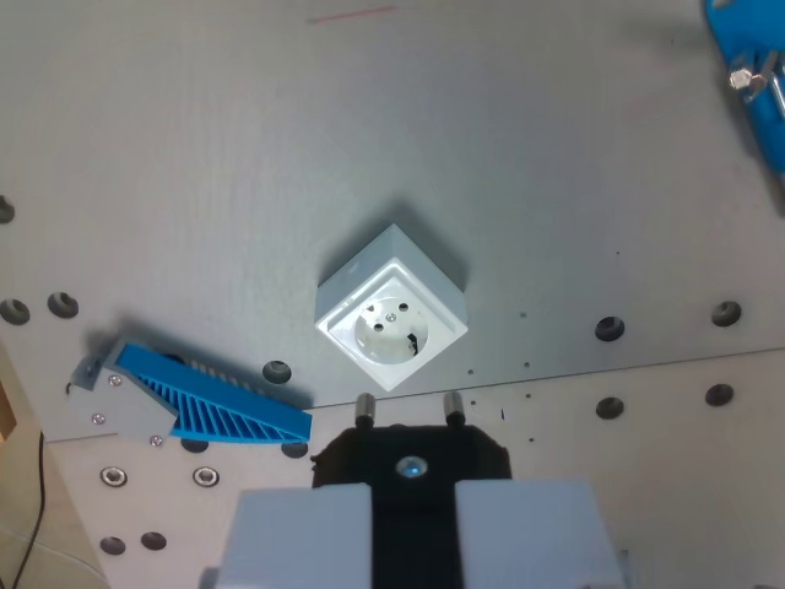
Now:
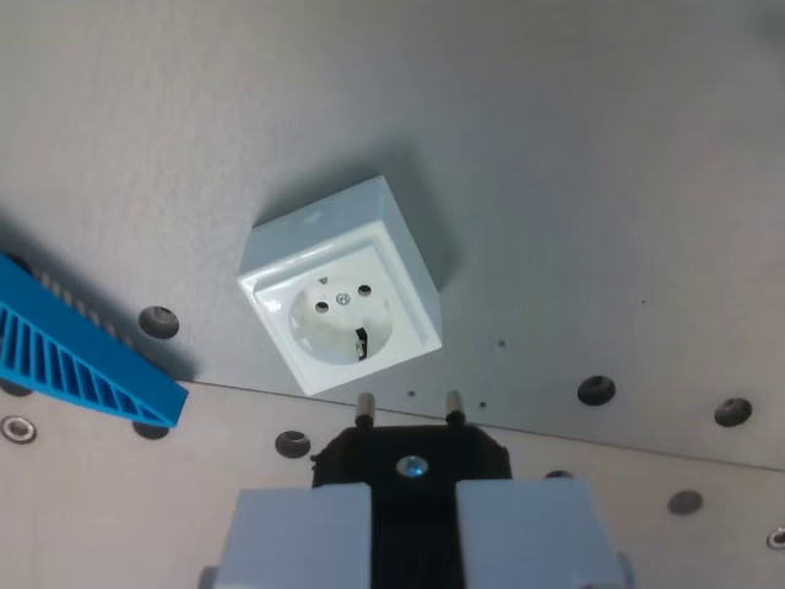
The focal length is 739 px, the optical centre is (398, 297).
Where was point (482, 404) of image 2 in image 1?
[526, 364]
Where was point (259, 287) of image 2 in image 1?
[330, 326]
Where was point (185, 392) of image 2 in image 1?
[310, 416]
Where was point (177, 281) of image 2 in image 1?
[279, 339]
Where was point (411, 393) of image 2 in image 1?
[470, 371]
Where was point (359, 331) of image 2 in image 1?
[410, 336]
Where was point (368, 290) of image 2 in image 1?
[405, 306]
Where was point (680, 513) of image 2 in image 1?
[719, 405]
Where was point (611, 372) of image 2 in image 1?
[615, 311]
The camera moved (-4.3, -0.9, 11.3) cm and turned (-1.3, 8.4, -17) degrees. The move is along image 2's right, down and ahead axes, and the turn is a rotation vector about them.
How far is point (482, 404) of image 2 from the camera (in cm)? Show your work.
Match in image 1: (526, 364)
Lens distortion: small
Without the rotation = (526, 364) rotated by (1.3, -8.4, 17) degrees = (396, 365)
Parallax in x = 396 - 482 = -86 px
Pixels from centre = 396 - 398 = -2 px
Depth = (focal length * move right - pixels from centre * move ahead) / parallax = (739 * (-4.3) - (-2) * 11.3) / (-86) = (-3177.7 - (-22.6)) / (-86) = -3155.1 / (-86) = 36.7 cm
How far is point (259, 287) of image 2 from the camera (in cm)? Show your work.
Match in image 1: (330, 326)
Lens distortion: small
Without the rotation = (330, 326) rotated by (1.3, -8.4, 17) degrees = (217, 272)
Parallax in x = 217 - 259 = -42 px
Pixels from centre = 217 - 398 = -181 px
Depth = (focal length * move right - pixels from centre * move ahead) / parallax = (739 * (-4.3) - (-181) * 11.3) / (-42) = (-3177.7 - (-2045.3)) / (-42) = -1132.4 / (-42) = 27.0 cm
